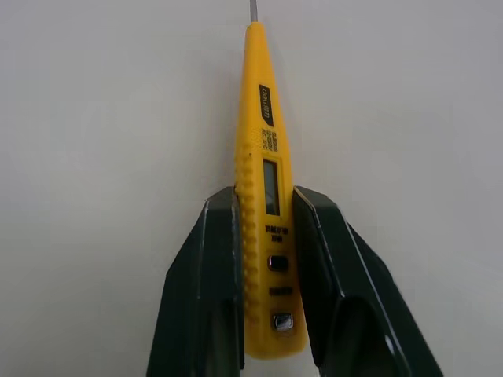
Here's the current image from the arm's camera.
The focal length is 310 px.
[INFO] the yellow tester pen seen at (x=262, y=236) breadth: 1.7 cm
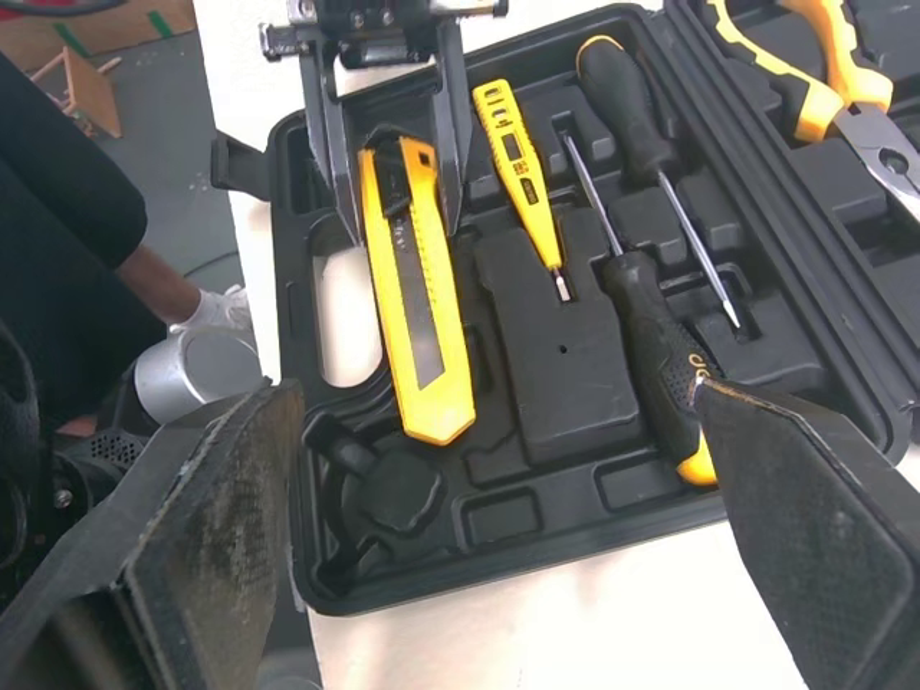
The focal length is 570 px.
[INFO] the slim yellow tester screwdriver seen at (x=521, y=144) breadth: 1.5 cm
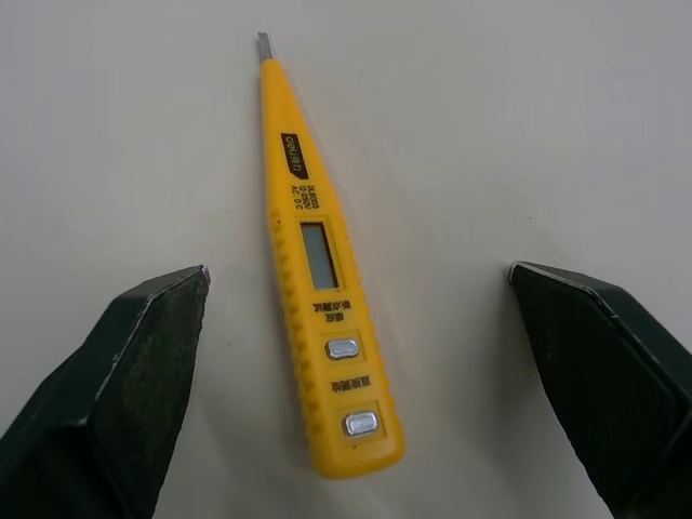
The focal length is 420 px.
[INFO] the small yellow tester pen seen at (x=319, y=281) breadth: 1.7 cm
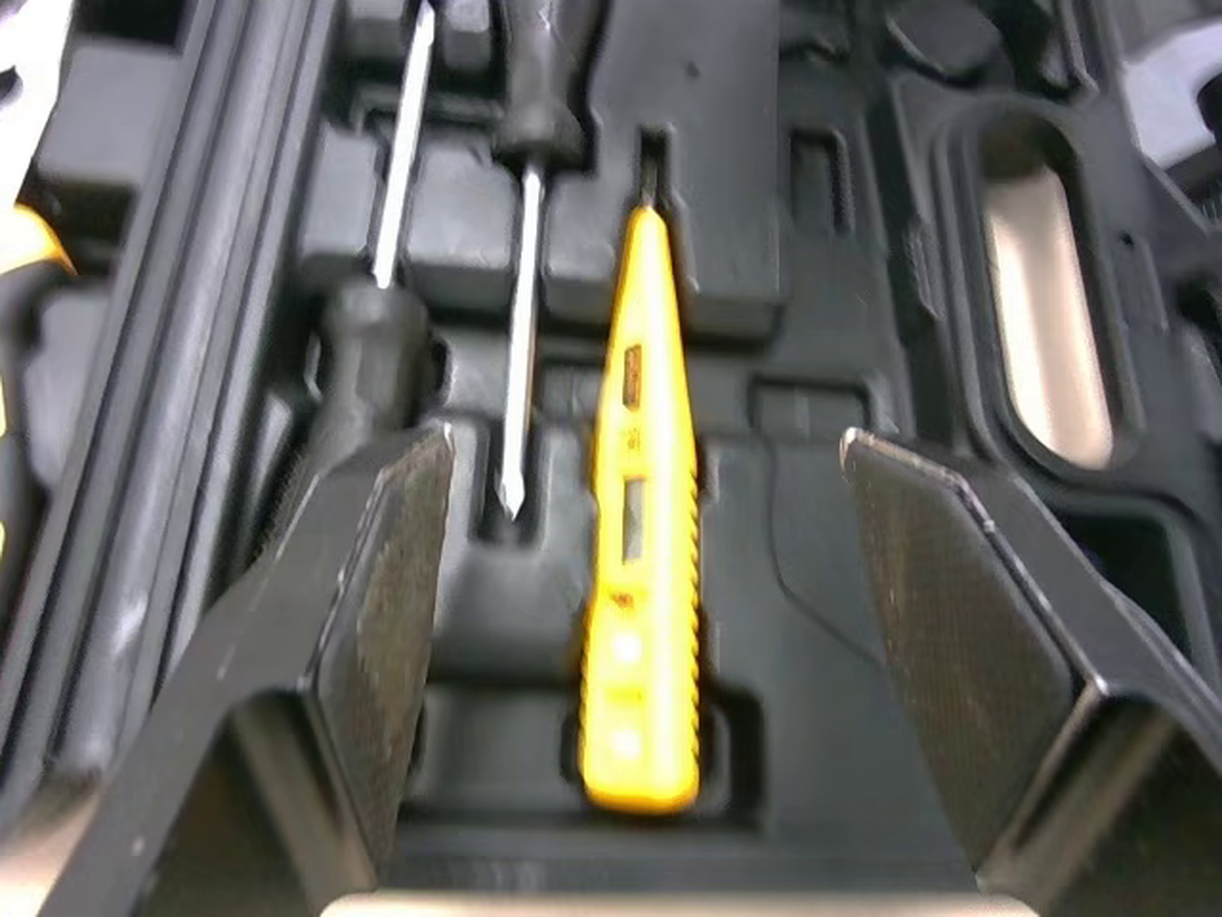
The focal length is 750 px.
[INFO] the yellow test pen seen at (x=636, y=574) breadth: 1.8 cm
